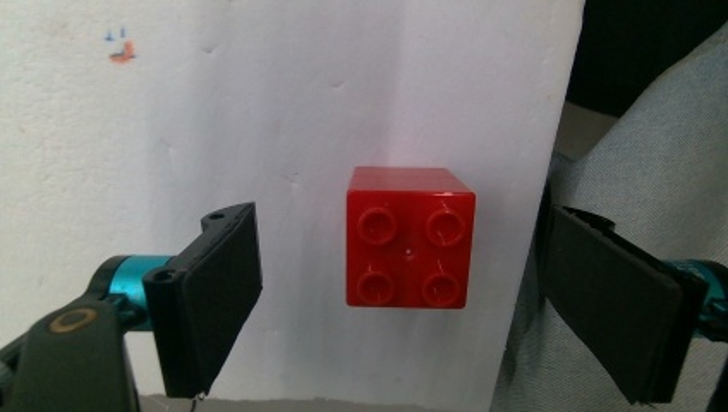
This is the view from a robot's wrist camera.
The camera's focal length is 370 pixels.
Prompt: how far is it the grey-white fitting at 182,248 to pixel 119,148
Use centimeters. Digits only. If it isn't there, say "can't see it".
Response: can't see it

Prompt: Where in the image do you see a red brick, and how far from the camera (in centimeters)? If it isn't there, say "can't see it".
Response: 411,237, 9.8 cm

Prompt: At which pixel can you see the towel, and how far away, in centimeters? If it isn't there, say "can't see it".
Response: can't see it

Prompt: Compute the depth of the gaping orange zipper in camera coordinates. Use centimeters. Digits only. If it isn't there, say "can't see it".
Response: can't see it

